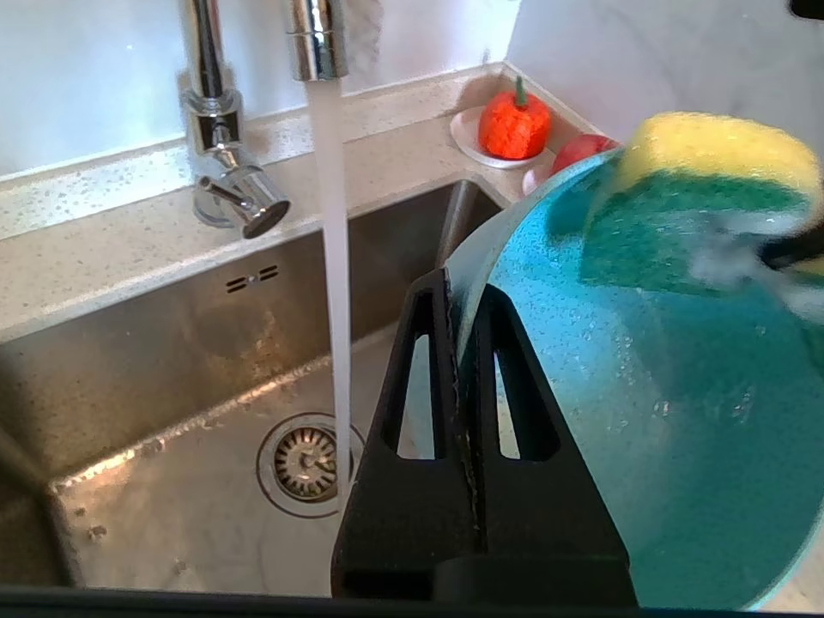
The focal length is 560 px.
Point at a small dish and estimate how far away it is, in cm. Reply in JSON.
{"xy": [463, 123], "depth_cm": 58.9}
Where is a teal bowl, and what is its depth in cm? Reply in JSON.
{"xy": [704, 410], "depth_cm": 15.9}
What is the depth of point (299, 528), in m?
0.544
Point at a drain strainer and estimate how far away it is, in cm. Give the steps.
Pixel: (296, 457)
Opposite edges: (296, 415), (296, 515)
Span in the image = 515 - 415 = 100 px
True span ≈ 10.6 cm
Depth = focal length × true span / span in the image = 560 × 10.6 / 100 = 59.4 cm
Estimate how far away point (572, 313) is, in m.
0.166
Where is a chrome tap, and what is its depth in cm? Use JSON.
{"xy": [235, 187], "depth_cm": 38.0}
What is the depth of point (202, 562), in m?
0.516
